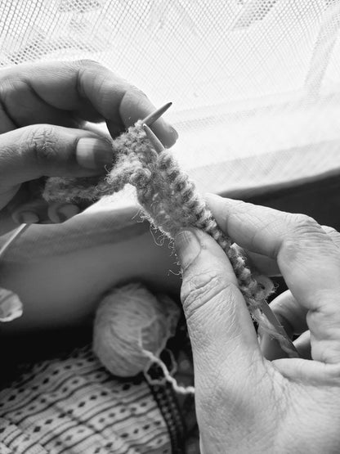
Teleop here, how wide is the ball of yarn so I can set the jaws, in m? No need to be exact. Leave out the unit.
0.06
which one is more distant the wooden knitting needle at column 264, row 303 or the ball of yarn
ball of yarn
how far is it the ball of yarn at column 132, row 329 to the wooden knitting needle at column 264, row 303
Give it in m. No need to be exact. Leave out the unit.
0.16
